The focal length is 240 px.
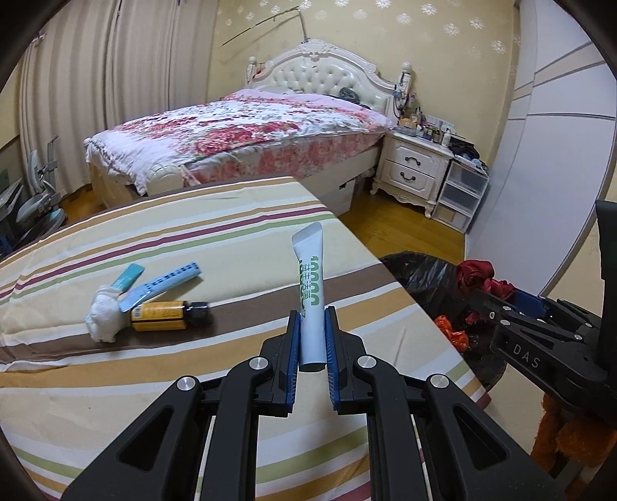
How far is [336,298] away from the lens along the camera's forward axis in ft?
0.699

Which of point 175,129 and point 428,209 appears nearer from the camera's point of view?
point 175,129

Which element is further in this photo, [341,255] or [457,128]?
[457,128]

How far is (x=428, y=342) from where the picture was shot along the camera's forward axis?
0.605ft

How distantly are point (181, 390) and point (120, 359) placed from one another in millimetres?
148

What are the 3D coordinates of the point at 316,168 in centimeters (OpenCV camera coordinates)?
(2.1, -40.7, 101.4)

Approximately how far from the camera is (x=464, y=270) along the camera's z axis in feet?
0.555

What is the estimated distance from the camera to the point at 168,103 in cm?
196.3

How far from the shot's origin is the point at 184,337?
16.5cm

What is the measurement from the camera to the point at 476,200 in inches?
56.58

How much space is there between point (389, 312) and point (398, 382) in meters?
0.149

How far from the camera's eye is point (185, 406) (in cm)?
5.1

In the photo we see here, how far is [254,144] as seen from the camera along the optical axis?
2.168 feet

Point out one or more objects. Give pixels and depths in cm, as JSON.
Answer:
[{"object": "yellow-labelled bottle", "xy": [170, 315], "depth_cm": 15.6}, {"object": "counter", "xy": [216, 239], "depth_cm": 26.0}, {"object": "white squeeze tube", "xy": [311, 297], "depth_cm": 12.0}]

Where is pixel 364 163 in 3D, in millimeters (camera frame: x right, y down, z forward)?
(369, -664, 1518)

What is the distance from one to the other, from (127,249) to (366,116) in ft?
5.101

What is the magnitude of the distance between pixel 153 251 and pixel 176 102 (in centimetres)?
299.0

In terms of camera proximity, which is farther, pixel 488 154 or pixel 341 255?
pixel 488 154
